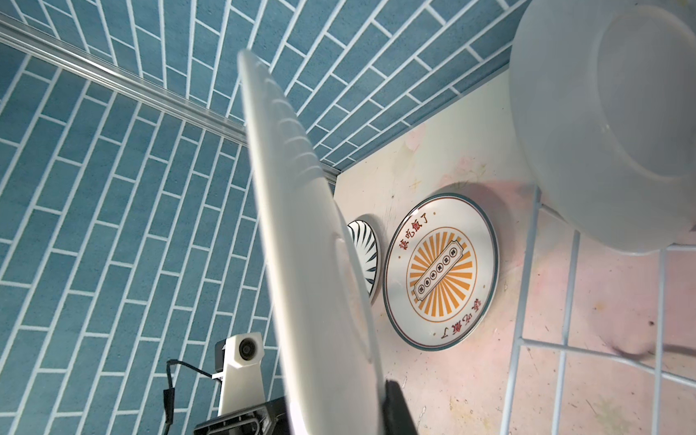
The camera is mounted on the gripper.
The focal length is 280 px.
> How much distance separates the camera from point (233, 326)? (Unit: millimeters) Tell me briefly.
Its depth is about 659 mm.
> Out of point (444, 259) and point (280, 26), which one is the farther away? Tell me briefly.
That's point (280, 26).
> distance point (119, 346) and point (109, 111)
(Unit: millimeters) Tell me briefly.
Straight line: 445 mm.
> How far is point (109, 111) from where the picture was taken? (Unit: millimeters) Tell me briefly.
625 mm from the camera.
